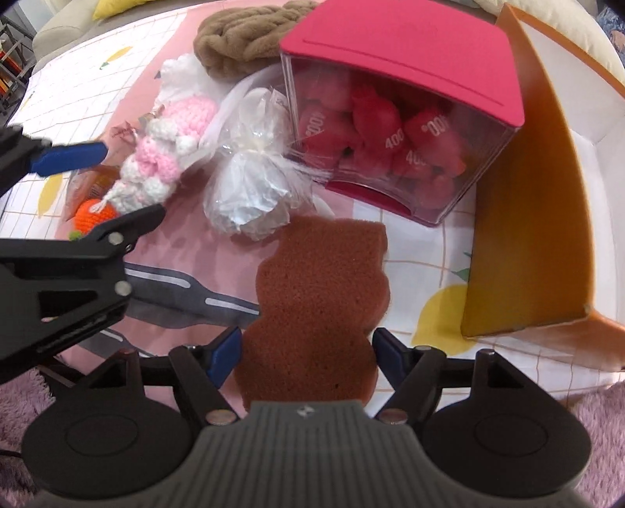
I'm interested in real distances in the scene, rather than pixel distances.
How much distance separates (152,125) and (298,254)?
0.382ft

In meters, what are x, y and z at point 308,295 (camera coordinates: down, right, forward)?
(0.015, 0.000, 0.139)

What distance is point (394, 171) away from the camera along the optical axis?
0.168m

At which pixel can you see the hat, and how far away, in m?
[164,156], 0.149 m

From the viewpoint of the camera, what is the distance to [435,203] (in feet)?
0.583

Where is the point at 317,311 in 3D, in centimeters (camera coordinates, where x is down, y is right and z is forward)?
(2.2, 0.4, 13.5)

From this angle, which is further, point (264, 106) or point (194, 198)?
point (194, 198)

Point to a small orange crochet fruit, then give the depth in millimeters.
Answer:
(96, 217), 182 millimeters

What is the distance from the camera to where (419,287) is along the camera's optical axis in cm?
18.9

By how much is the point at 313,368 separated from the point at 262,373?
0.075 ft

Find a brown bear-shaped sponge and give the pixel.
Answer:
[320, 297]

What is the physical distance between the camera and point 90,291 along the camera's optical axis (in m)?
0.085

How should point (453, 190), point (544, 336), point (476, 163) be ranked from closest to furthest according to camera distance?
point (544, 336), point (476, 163), point (453, 190)

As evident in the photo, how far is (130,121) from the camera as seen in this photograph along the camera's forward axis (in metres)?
0.254

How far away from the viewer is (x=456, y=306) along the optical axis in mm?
184

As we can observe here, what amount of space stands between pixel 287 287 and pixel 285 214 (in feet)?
0.131

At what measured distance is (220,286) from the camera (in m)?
0.196

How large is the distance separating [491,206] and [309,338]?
15.3 centimetres

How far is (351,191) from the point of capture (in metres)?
0.207

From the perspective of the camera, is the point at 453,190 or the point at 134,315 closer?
the point at 453,190

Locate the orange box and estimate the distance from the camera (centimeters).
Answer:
(539, 219), 11.2 centimeters
